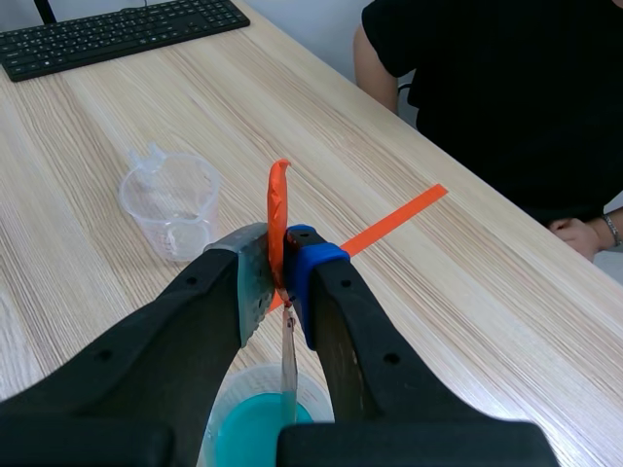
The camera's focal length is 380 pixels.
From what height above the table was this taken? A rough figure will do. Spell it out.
Three hundred seventy-one millimetres.
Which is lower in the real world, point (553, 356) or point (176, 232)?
Point (553, 356).
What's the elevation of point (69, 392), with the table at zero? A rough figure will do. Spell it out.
Three hundred eight millimetres.
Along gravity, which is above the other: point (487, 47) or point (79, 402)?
Point (79, 402).
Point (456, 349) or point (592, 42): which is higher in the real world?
Point (592, 42).
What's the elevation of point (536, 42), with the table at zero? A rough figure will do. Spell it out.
One hundred thirty-five millimetres.
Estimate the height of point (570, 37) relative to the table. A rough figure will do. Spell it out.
One hundred fifty-six millimetres.
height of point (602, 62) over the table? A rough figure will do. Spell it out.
One hundred forty-four millimetres.
